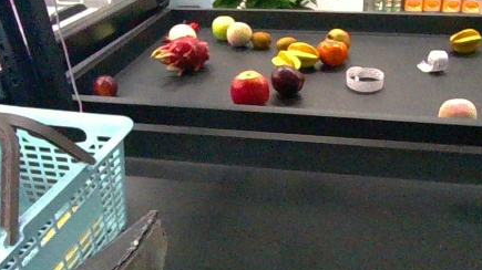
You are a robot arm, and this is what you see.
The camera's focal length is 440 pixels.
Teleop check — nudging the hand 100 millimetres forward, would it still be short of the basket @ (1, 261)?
Yes
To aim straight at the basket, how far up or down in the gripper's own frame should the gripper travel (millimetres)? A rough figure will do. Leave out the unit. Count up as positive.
-238
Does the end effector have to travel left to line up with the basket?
Yes
